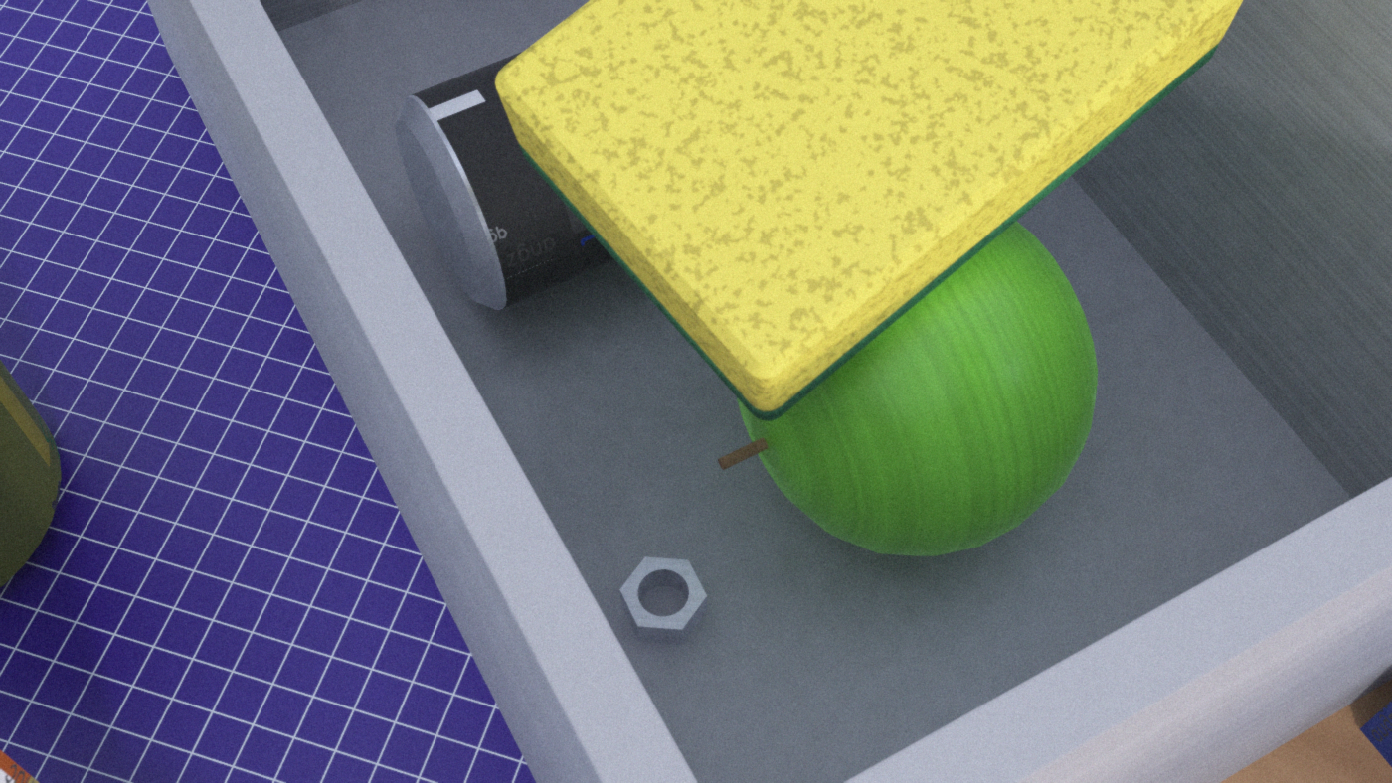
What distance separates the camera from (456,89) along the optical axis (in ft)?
1.121

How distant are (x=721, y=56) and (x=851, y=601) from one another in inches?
5.00

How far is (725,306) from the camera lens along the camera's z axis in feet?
0.829

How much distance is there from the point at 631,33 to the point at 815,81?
33 millimetres

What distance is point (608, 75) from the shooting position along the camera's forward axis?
0.266 m

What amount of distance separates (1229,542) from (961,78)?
138mm

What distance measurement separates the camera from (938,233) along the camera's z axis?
0.255 meters

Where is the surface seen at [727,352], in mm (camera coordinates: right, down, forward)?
(5, -7, 255)

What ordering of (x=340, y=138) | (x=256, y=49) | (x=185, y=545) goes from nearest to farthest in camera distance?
1. (x=256, y=49)
2. (x=185, y=545)
3. (x=340, y=138)

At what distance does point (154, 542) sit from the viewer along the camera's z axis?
1.125 ft

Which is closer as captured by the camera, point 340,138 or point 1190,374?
point 1190,374

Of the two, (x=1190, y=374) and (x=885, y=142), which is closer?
(x=885, y=142)

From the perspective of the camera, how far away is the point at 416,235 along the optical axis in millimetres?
384

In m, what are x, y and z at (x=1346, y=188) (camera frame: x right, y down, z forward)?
(0.130, -0.041, 0.306)

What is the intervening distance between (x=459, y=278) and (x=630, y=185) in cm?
11.5

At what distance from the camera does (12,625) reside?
0.332 metres

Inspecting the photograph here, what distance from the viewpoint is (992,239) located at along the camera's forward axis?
0.284m
